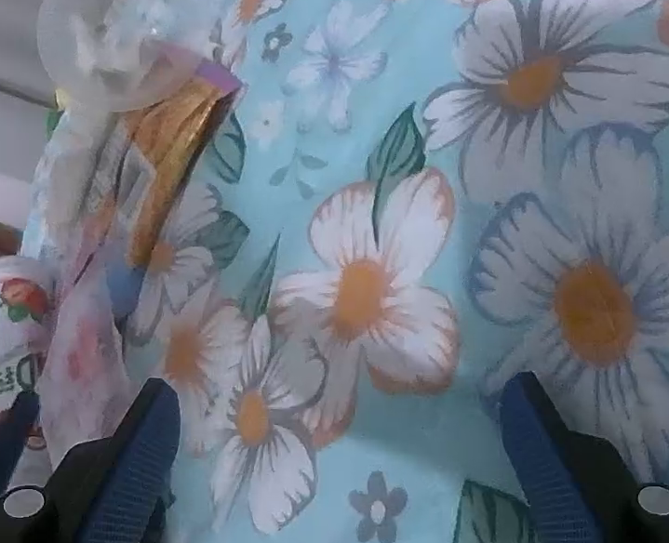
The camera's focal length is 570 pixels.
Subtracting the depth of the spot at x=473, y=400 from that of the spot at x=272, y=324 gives 54 millimeters.
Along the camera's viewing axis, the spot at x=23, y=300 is 356 millimeters out.
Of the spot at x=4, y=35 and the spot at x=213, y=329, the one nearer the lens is the spot at x=213, y=329.
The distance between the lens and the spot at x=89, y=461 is 86 millimeters.
